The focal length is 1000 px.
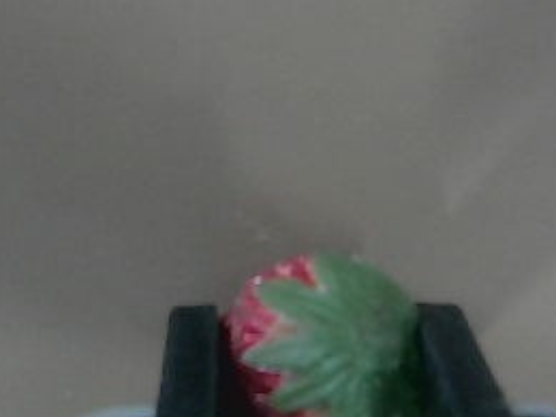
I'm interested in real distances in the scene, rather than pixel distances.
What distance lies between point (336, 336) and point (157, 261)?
0.033 metres

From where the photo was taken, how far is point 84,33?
14.4 centimetres

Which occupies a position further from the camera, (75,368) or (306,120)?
(75,368)

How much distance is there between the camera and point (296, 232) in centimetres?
16.0

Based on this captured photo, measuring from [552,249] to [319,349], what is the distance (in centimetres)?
4.2

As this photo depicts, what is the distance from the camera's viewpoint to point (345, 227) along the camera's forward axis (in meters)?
0.159

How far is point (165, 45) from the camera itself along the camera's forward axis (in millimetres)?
144

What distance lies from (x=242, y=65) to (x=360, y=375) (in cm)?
4.8

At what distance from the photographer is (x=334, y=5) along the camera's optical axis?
0.141m

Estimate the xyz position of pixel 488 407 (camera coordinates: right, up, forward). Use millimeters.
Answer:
(26, -24, 127)

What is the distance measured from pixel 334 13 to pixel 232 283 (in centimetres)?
4.9

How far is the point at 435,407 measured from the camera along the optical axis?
0.463 feet

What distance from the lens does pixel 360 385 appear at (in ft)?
0.485

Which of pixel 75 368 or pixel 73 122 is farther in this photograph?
pixel 75 368

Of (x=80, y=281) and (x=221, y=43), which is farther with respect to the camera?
(x=80, y=281)

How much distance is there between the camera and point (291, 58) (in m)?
0.145

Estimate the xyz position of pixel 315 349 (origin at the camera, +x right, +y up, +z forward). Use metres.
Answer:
(0.005, -0.021, 0.149)

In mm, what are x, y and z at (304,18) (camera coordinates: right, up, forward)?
(4, 27, 142)

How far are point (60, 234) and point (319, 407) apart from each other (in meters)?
0.049

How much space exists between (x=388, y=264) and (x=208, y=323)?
0.102 feet

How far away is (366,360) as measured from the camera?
148 millimetres
